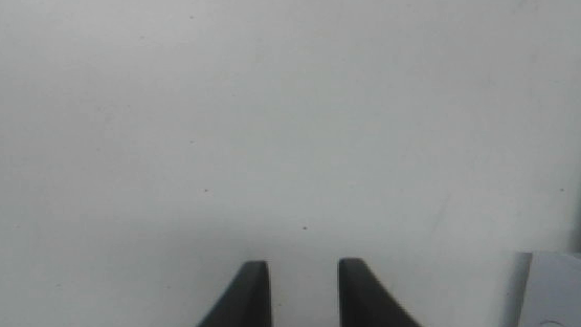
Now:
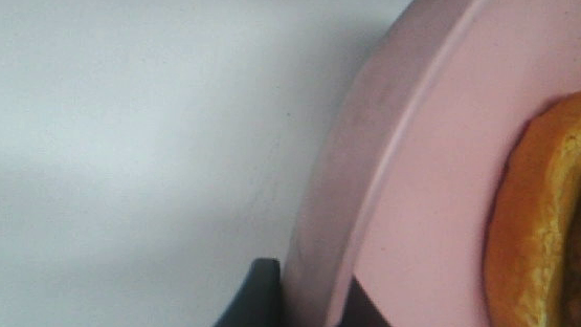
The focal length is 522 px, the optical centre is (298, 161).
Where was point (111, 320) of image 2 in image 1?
[429, 75]
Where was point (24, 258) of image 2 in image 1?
[378, 22]
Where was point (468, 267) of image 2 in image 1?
out of view
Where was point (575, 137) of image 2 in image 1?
out of view
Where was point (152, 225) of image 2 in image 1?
[454, 9]
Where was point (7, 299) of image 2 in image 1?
[369, 48]
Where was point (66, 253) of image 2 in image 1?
[401, 22]
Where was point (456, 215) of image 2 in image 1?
out of view
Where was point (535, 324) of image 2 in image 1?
out of view
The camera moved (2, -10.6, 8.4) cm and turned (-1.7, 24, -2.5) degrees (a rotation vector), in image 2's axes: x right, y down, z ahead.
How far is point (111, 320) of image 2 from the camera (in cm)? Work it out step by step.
Match in image 1: (429, 75)
Lens distortion: small
With the camera's turn undone = (429, 75) rotated by (1.7, -24, 2.5) degrees = (211, 61)
Disparity in y = 61 - 320 = -259 px
Pixels from centre = 61 - 161 = -100 px
Depth = (focal length × move down - pixels from centre × move ahead) / disparity = (522 × (-10.6) - (-100) × 8.4) / (-259) = (-5533.2 - (-840)) / (-259) = -4693.2 / (-259) = 18.1 cm
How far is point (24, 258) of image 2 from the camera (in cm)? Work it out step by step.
Match in image 1: (378, 22)
Lens distortion: small
With the camera's turn undone = (378, 22) rotated by (1.7, -24, 2.5) degrees = (162, 1)
Disparity in y = 1 - 258 = -257 px
Pixels from centre = 1 - 161 = -160 px
Depth = (focal length × move down - pixels from centre × move ahead) / disparity = (522 × (-10.6) - (-160) × 8.4) / (-257) = (-5533.2 - (-1344)) / (-257) = -4189.2 / (-257) = 16.3 cm
